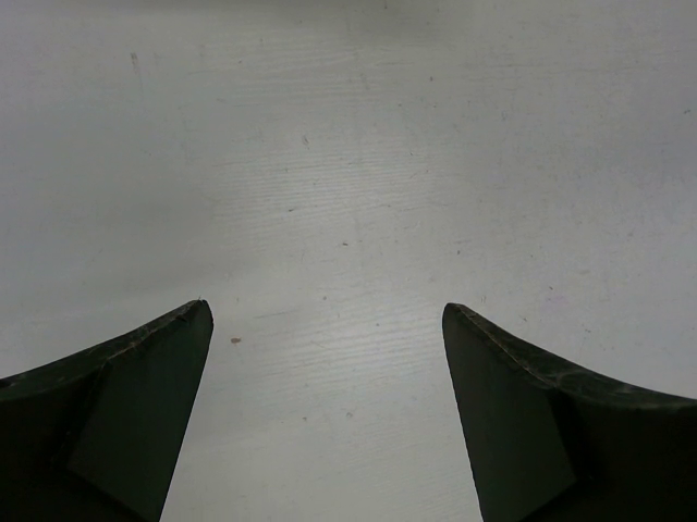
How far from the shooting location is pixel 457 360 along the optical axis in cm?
13.2

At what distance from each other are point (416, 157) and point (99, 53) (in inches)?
9.05

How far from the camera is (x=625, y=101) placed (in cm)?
37.6

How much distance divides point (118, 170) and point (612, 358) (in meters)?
0.437

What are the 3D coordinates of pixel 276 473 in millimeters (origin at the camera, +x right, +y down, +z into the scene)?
(-48, 156, 319)

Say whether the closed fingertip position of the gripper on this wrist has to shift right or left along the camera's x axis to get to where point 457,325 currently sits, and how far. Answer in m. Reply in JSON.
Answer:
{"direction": "right", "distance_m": 0.042}

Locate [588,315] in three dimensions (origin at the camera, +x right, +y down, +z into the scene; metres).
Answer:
(0.222, 0.045, 0.379)

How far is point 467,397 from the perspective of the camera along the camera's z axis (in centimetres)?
12.1

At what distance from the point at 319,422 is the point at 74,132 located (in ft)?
0.865

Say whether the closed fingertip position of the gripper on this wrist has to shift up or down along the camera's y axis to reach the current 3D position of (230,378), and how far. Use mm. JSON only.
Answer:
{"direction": "down", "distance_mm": 65}

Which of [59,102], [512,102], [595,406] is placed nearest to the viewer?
[595,406]

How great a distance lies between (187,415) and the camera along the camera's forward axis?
130mm

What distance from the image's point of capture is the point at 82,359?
0.093 metres

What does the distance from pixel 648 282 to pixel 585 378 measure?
0.394 meters

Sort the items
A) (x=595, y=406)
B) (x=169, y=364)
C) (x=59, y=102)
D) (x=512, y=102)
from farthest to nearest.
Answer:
(x=512, y=102) > (x=59, y=102) > (x=169, y=364) > (x=595, y=406)

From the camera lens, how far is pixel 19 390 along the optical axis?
0.072m

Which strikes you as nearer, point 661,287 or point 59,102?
point 59,102

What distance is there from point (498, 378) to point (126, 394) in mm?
83

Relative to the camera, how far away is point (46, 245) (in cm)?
27.4

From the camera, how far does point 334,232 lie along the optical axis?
32.0 cm

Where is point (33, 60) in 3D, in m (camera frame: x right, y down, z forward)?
(-0.194, -0.129, 0.267)

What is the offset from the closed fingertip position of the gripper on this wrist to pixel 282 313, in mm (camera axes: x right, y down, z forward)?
(-37, 19, 164)

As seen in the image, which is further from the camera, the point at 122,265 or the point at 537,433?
the point at 122,265

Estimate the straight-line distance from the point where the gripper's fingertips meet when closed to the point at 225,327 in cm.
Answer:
17.5

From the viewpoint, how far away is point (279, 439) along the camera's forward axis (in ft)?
1.043

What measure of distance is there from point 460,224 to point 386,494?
225 millimetres

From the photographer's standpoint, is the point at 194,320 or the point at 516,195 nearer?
the point at 194,320
